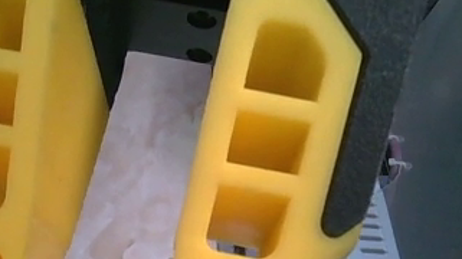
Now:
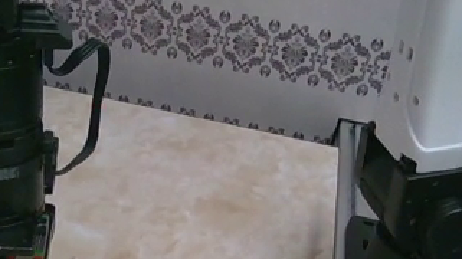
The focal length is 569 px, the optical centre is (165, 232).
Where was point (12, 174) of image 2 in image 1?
moved
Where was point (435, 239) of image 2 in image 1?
moved
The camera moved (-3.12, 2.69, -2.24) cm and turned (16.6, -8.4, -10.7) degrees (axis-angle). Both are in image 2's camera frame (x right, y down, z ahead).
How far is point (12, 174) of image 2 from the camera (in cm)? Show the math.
Match in image 1: it moved, so can't triangulate
Depth by eye ~ 28.8 cm
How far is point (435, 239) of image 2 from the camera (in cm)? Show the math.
Match in image 1: it moved, so can't triangulate
Depth by eye ~ 35.5 cm
